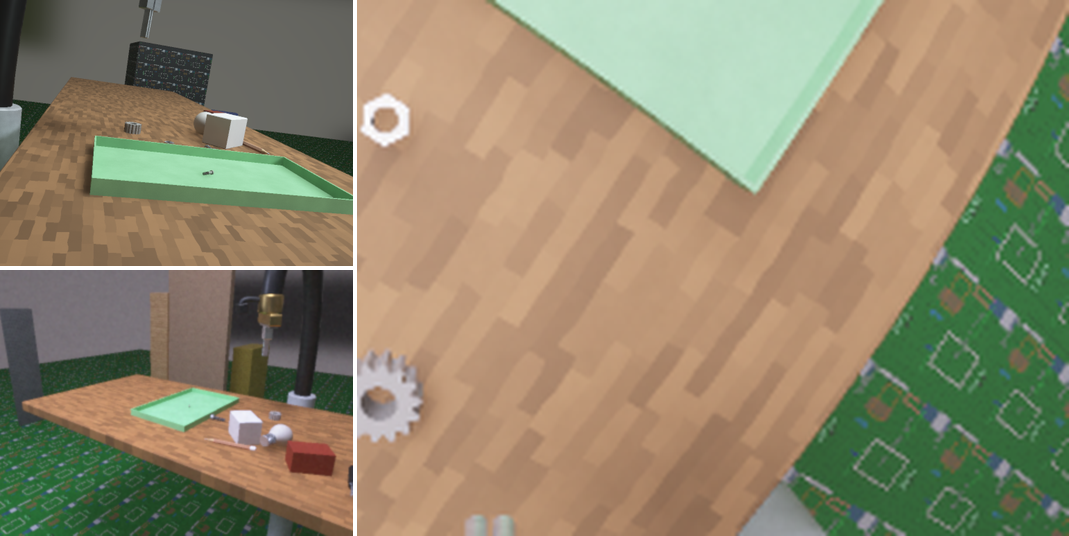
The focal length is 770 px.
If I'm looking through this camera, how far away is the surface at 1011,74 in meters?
Estimated at 0.340 m.

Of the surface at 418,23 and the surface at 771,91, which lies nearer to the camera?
Pretty sure it's the surface at 418,23.

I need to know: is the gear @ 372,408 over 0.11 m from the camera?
yes

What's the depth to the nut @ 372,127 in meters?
Roughly 0.252 m from the viewpoint.

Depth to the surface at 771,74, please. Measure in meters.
About 0.300 m from the camera.

